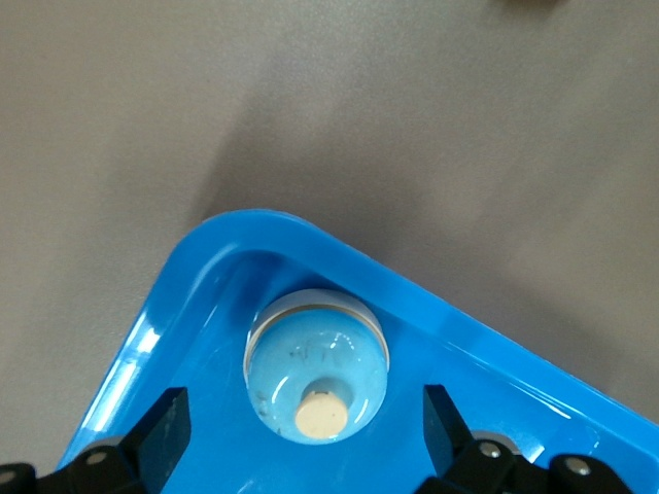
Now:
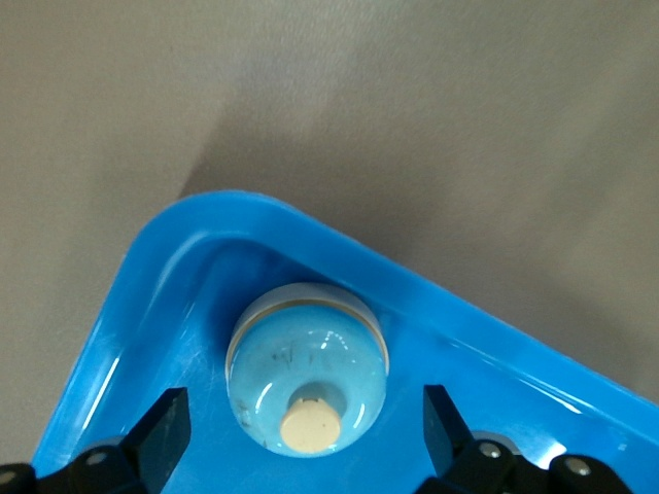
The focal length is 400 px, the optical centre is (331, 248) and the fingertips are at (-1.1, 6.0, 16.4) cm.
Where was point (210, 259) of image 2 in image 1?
[233, 267]
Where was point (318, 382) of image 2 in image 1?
[329, 377]
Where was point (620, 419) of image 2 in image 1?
[596, 420]
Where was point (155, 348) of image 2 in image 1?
[182, 345]
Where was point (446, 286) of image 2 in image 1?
[441, 294]
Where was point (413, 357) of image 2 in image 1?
[411, 357]
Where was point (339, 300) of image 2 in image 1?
[347, 305]
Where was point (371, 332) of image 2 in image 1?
[374, 334]
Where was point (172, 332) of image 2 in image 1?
[196, 331]
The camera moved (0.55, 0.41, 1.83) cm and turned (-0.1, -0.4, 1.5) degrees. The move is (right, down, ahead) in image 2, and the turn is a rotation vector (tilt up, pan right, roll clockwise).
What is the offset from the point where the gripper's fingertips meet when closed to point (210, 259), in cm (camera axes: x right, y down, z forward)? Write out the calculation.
In image 1: (233, 267)
Lens distortion: small
Without the rotation = (233, 267) rotated by (0.1, 0.4, -1.5) degrees = (236, 269)
Parallax in x = 236 - 210 = 26 px
Pixels from centre = 236 - 331 = -95 px
Depth = (focal length * move right - pixels from centre * move ahead) / parallax = (400 * 0.55 - (-95) * 1.83) / 26 = (220 - (-173.85)) / 26 = 393.85 / 26 = 15.1 cm
Right of the camera = (x - centre x) * depth / focal length = (210 - 331) * 15.1 / 400 = -4.6 cm
Down from the camera = (y - centre y) * depth / focal length = (259 - 248) * 15.1 / 400 = 0.4 cm
Offset = (right, down, depth) - fingertips = (-4.6, 0.4, 15.1) - (-1.1, 6.0, 16.4) = (-3.5, -5.6, -1.3) cm
Between the fingers? no
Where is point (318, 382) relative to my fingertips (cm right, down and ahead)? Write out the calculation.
In image 1: (329, 377)
Lens distortion: small
Without the rotation = (329, 377) rotated by (0.1, 0.4, -1.5) degrees = (335, 376)
Parallax in x = 335 - 318 = 17 px
Pixels from centre = 335 - 331 = 4 px
Depth = (focal length * move right - pixels from centre * move ahead) / parallax = (400 * 0.55 - 4 * 1.83) / 17 = (220 - 7.32) / 17 = 212.68 / 17 = 12.5 cm
Right of the camera = (x - centre x) * depth / focal length = (318 - 331) * 12.5 / 400 = -0.4 cm
Down from the camera = (y - centre y) * depth / focal length = (382 - 248) * 12.5 / 400 = 4.2 cm
Offset = (right, down, depth) - fingertips = (-0.4, 4.2, 12.5) - (-1.1, 6.0, 16.4) = (0.7, -1.8, -3.9) cm
Between the fingers? no
